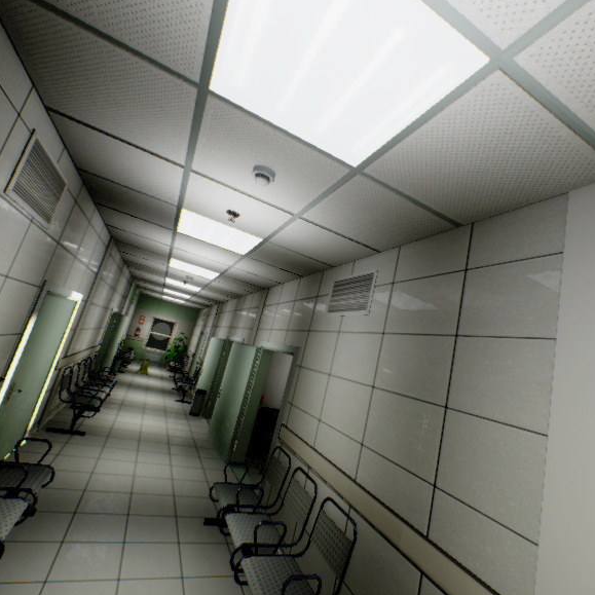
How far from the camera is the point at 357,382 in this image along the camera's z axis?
314 centimetres

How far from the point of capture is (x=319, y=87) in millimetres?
1559

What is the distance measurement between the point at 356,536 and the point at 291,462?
1.52 meters

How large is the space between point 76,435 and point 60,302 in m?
2.61

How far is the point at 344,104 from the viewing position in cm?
161

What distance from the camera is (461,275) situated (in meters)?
2.35

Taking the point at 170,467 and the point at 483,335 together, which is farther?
the point at 170,467

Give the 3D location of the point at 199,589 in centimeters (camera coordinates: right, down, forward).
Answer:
(-81, 244, 284)

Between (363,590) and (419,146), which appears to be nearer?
(419,146)

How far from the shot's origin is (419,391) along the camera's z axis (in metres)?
2.40

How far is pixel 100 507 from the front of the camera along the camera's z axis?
12.1 ft

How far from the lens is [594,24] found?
1014 millimetres

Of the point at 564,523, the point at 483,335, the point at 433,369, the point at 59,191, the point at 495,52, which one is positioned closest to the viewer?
the point at 495,52

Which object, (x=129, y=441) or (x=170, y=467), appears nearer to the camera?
(x=170, y=467)

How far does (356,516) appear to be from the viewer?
2.63m

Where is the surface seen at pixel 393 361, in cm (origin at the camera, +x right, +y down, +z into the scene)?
(82, 54, 276)

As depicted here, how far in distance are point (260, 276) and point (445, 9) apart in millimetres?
5102

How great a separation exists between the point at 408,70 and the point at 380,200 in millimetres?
1099

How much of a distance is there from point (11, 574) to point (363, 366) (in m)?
3.14

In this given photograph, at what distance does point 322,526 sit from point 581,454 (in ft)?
6.91

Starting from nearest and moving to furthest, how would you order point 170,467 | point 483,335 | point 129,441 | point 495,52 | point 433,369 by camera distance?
point 495,52 < point 483,335 < point 433,369 < point 170,467 < point 129,441

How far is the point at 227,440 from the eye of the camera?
5958 millimetres

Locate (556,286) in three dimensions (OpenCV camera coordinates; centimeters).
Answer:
(142, -6, 173)
